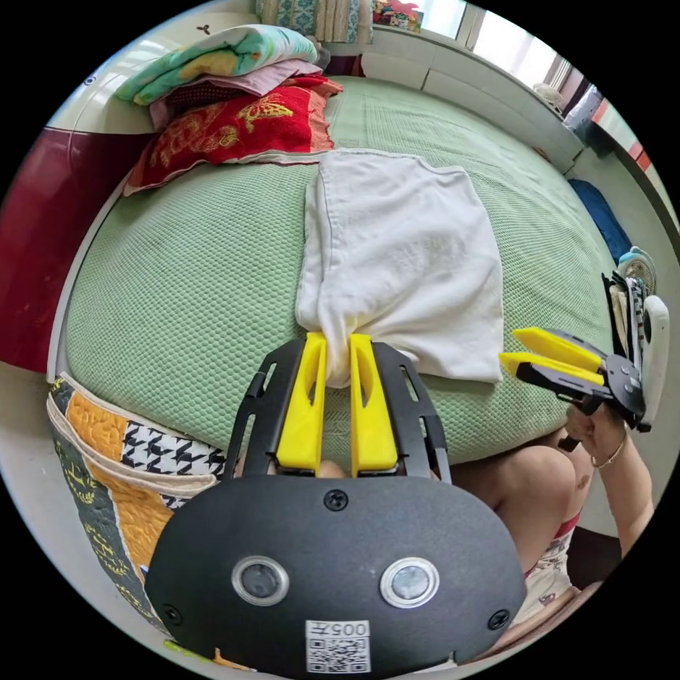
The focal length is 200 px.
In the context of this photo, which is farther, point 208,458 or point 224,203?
point 224,203

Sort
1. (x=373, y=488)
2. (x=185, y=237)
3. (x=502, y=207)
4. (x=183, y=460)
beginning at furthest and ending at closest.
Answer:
(x=502, y=207), (x=185, y=237), (x=183, y=460), (x=373, y=488)

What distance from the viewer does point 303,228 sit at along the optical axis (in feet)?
0.836

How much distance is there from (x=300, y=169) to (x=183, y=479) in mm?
497

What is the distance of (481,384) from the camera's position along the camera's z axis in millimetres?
232

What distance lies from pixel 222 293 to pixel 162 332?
0.309 ft

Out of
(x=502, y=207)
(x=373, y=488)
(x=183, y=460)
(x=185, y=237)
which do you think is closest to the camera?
(x=373, y=488)

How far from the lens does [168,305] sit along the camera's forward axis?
0.206 metres

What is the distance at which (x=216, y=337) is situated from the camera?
20.6cm

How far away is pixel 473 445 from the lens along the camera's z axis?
0.750ft

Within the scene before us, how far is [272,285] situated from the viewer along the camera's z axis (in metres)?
0.229

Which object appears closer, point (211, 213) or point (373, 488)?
point (373, 488)

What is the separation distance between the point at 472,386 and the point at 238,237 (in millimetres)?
373

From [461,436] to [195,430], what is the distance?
331mm

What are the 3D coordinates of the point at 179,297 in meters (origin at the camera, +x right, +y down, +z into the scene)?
(-0.204, -0.055, 0.210)

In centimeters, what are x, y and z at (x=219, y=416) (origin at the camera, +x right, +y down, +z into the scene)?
(-13.1, 8.2, 19.0)

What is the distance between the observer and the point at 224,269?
0.742ft

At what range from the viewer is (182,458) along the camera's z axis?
17.5 cm

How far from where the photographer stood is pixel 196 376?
0.193 meters

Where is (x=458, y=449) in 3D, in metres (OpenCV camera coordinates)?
(0.159, 0.146, 0.223)

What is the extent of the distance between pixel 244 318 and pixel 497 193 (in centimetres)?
57.9

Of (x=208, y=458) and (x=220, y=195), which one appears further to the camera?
(x=220, y=195)

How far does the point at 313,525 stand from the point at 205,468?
0.801ft
